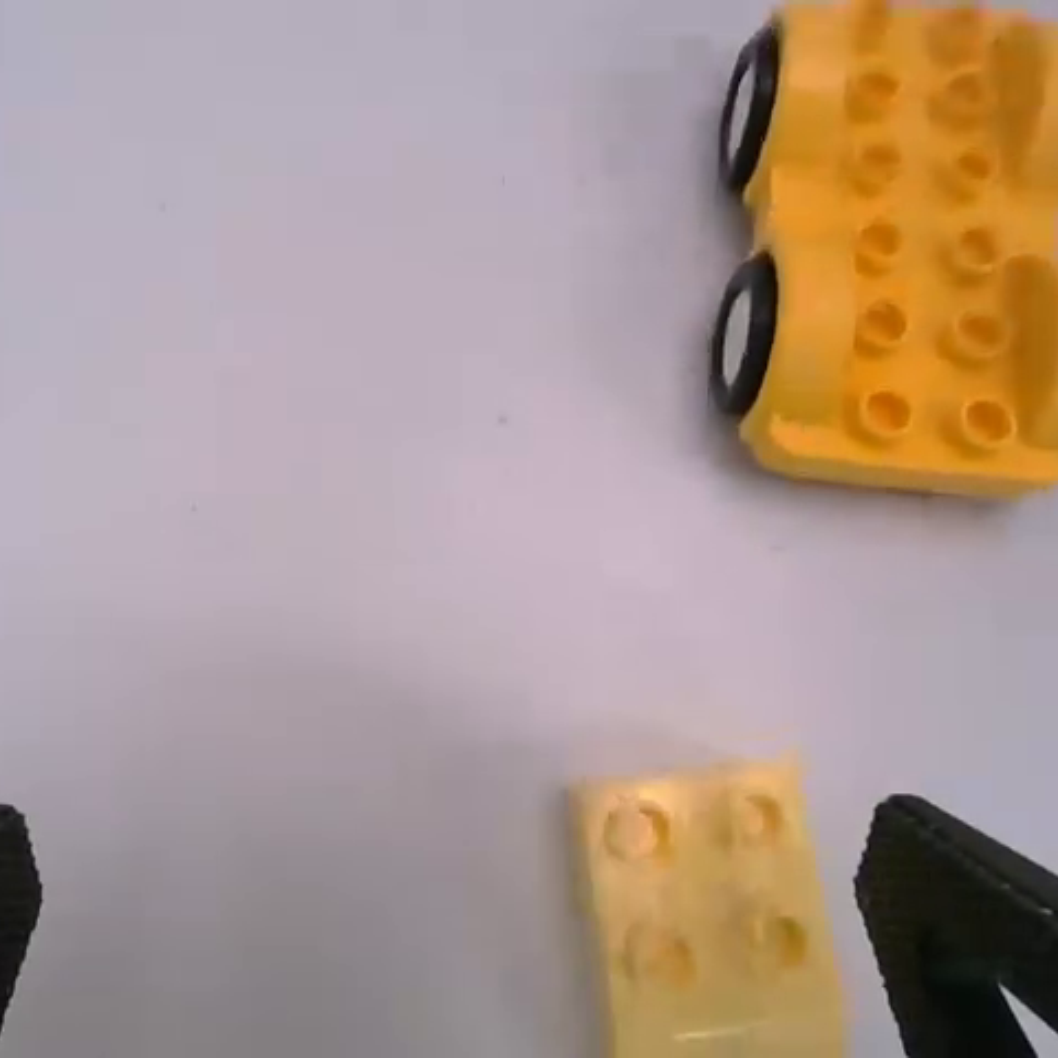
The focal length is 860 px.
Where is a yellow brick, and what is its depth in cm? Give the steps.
Location: (710, 904)
Endpoints: (591, 931), (824, 907)
Size in the image = √((824 - 591)² + (931 - 907)²) = 234 px
True size ≈ 3.2 cm
Distance from the camera = focal length × true size / size in the image = 860 × 3.2 / 234 = 11.8 cm
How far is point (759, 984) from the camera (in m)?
0.115
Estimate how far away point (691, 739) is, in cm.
14.6
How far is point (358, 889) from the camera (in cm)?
14.1
